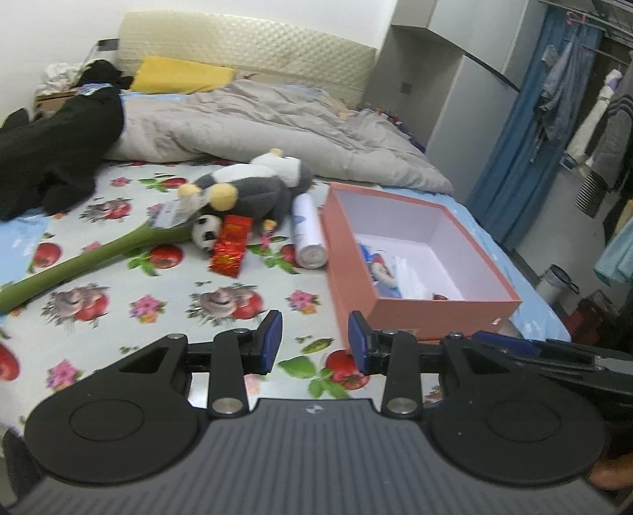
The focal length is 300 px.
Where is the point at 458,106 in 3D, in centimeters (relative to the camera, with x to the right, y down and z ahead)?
(104.2, -104.3, 181.1)

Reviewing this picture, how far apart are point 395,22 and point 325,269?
2068 millimetres

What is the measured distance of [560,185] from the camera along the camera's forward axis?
5.688 feet

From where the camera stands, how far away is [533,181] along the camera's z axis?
6.086 feet

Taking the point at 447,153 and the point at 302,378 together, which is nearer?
the point at 302,378

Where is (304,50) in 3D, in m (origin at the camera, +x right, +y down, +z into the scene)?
(-0.077, -1.373, 1.714)

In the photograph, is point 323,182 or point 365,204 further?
point 323,182

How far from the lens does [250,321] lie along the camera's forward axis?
0.432 m

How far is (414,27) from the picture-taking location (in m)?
1.492

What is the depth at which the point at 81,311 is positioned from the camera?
33.6 centimetres

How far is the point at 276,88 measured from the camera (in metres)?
1.179

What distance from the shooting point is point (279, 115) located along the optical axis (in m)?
1.039

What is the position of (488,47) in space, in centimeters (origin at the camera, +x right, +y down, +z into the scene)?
(123.2, -144.6, 148.0)

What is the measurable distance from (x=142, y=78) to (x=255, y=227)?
1.512 meters

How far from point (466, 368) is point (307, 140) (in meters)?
0.870

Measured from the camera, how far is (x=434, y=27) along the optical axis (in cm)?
136.5

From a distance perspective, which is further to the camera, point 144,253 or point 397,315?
point 144,253

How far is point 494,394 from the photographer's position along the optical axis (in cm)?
5.7

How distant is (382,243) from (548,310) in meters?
0.579

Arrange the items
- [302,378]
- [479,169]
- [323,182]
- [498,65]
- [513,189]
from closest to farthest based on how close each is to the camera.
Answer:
[302,378]
[323,182]
[498,65]
[513,189]
[479,169]

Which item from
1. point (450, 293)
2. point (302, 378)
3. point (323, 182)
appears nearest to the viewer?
point (302, 378)

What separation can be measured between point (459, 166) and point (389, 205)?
194.2cm

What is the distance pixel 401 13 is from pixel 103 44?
83.61 inches
